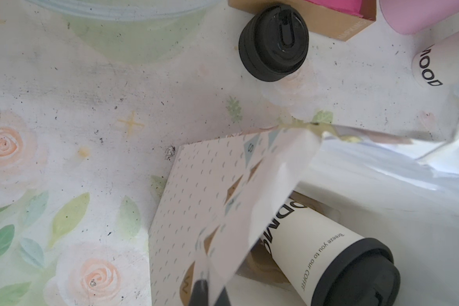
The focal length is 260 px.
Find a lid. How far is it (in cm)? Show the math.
Position in the image: (272, 45)
Opposite edges: (256, 15), (293, 71)
Apparent size = sqrt((293 - 256)**2 + (71 - 15)**2) = 67 px
Physical size ~ 8.4 cm
Depth = focal length * physical size / apparent size = 260 * 8.4 / 67 = 32.6 cm
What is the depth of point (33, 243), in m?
0.287
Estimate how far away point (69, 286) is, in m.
0.293
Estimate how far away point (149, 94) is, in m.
0.337
